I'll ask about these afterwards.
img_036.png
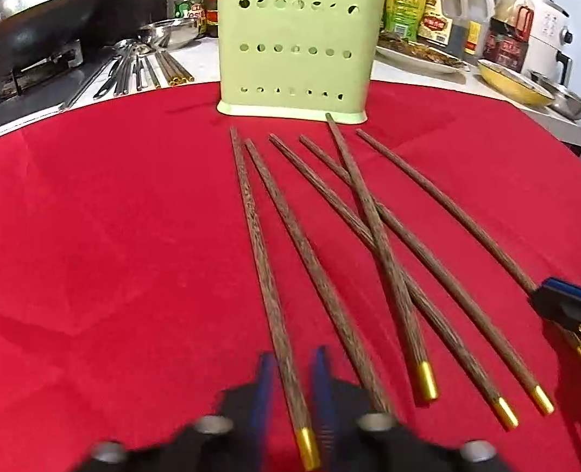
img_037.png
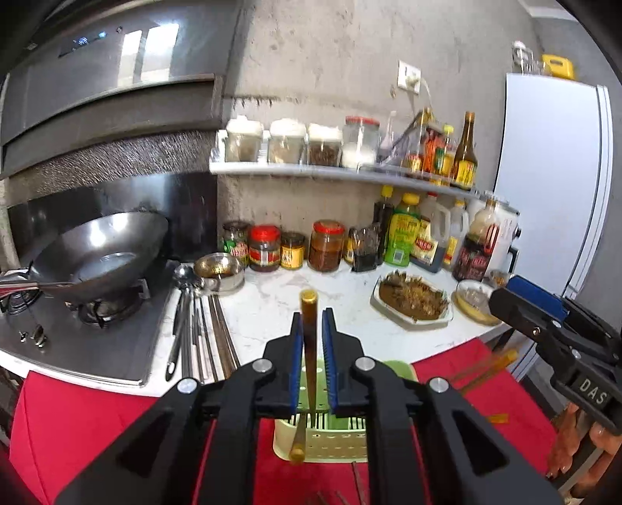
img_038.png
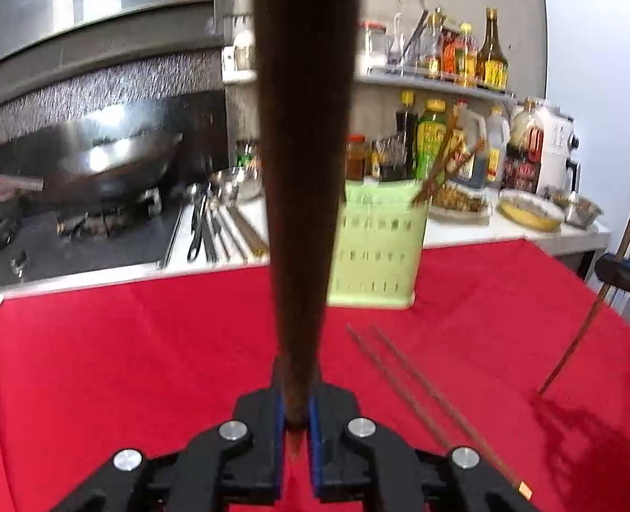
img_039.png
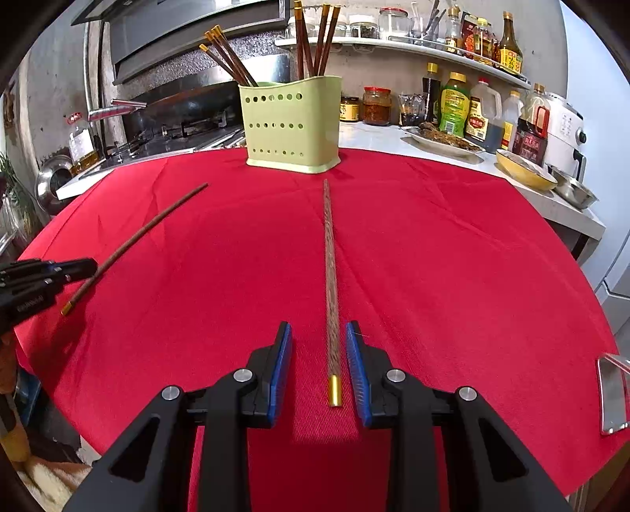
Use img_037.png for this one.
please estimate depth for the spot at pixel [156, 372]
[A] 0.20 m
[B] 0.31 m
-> B
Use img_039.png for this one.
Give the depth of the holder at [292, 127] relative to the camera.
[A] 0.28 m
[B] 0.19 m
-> A
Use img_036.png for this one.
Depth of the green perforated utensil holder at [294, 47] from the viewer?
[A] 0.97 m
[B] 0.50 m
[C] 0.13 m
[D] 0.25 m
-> D
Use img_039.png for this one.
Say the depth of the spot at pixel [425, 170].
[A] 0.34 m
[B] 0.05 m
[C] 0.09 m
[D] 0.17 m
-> A
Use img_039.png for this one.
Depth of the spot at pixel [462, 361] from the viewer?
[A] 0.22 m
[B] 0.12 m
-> B
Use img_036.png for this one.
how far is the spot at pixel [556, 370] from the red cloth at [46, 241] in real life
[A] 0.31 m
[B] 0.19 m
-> A
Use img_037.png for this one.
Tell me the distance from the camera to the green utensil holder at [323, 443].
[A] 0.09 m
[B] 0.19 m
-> B
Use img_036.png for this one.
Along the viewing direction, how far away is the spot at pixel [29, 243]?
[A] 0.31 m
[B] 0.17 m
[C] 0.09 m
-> B
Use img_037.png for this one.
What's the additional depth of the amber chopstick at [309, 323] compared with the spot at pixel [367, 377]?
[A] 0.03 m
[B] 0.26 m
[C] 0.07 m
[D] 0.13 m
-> A
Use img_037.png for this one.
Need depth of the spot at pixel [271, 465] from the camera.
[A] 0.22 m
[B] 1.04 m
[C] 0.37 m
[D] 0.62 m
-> A
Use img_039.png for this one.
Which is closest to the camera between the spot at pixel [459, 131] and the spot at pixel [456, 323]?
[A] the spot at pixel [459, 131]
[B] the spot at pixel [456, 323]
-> B
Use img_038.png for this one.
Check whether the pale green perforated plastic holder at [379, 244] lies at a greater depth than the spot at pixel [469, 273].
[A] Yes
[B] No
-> B
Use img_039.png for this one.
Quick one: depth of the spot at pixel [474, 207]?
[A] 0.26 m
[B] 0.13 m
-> A
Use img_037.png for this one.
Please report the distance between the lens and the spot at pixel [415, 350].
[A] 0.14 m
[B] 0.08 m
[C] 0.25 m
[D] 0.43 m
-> D
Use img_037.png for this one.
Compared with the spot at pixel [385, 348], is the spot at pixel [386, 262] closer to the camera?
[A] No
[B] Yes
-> A
